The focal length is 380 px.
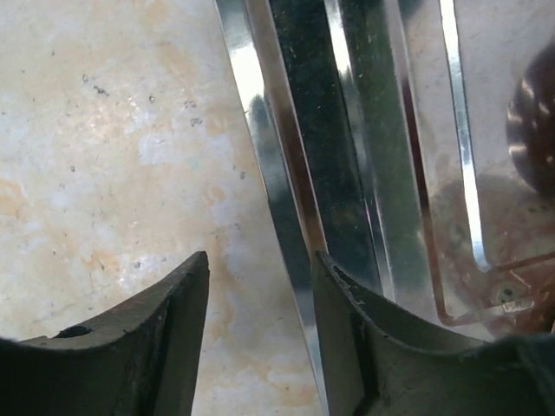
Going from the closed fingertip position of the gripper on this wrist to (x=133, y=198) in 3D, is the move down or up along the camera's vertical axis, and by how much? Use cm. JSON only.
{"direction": "up", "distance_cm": 2.6}

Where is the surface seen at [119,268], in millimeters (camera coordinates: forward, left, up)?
(163, 70, -27)

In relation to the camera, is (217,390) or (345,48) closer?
(345,48)

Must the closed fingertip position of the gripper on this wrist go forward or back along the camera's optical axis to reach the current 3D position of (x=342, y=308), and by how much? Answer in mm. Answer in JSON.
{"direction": "back", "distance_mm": 54}

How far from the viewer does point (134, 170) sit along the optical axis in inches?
6.04

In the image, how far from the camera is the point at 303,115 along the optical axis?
0.15m

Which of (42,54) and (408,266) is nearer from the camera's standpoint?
(42,54)

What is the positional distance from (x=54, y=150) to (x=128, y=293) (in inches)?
2.69

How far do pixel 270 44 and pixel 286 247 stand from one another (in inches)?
3.26

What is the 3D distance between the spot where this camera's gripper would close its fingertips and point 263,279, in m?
0.02

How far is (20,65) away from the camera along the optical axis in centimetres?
14.1

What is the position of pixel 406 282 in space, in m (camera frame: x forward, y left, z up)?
(0.174, -0.059, -0.035)

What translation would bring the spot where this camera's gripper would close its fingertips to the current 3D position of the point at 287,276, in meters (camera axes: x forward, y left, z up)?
(0.021, -0.011, -0.010)

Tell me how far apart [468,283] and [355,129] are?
0.09 m

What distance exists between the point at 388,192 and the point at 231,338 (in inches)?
3.85

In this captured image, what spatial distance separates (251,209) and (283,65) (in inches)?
2.35

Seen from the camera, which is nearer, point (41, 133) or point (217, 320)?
point (41, 133)

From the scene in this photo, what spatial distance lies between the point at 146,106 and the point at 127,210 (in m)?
0.04

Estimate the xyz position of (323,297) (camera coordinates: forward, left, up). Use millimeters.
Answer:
(122, -15, -29)

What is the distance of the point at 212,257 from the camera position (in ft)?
0.54

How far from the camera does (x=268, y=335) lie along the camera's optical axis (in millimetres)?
176

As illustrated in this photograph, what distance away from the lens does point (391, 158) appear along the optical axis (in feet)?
0.52

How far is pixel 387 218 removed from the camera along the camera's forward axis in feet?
0.55

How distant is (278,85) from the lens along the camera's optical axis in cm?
14.9

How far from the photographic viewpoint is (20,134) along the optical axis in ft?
0.48
